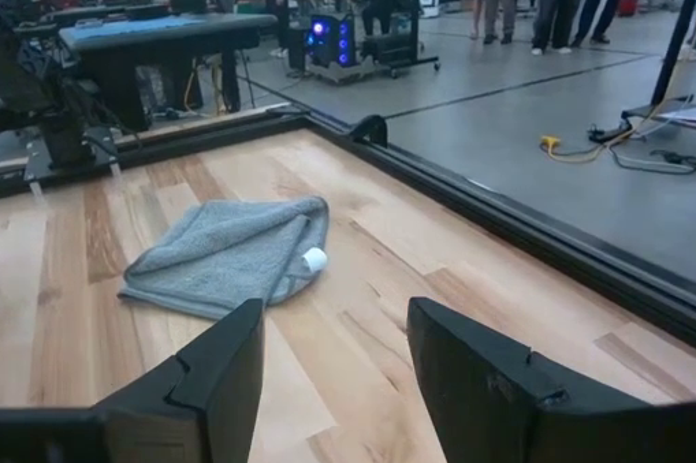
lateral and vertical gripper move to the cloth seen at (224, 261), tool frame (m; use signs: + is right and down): (-0.07, 0.11)
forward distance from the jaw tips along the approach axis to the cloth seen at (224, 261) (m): 0.27
